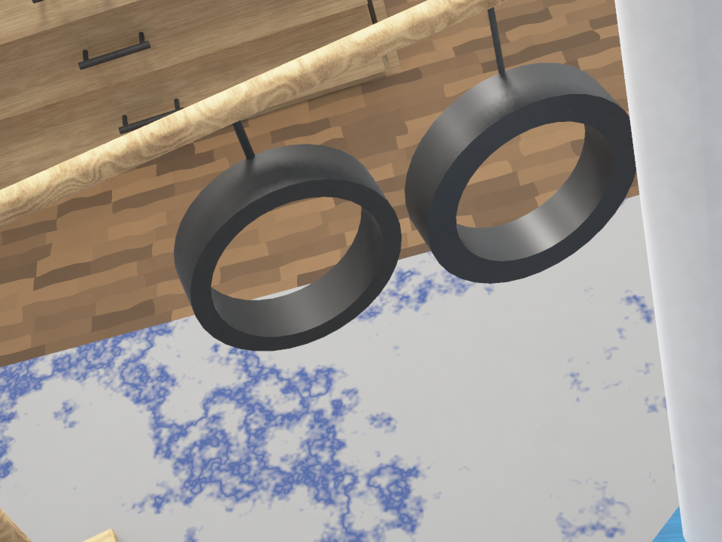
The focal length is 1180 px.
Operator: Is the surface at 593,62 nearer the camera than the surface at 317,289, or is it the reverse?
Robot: The surface at 317,289.
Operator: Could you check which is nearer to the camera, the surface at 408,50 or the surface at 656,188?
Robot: The surface at 656,188.
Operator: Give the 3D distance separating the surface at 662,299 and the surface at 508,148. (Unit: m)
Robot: 1.445 m.
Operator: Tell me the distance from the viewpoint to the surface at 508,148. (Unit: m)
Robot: 1.750 m.
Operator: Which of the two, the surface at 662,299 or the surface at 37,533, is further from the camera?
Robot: The surface at 37,533.
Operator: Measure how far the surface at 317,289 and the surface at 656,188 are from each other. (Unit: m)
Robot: 0.262 m.
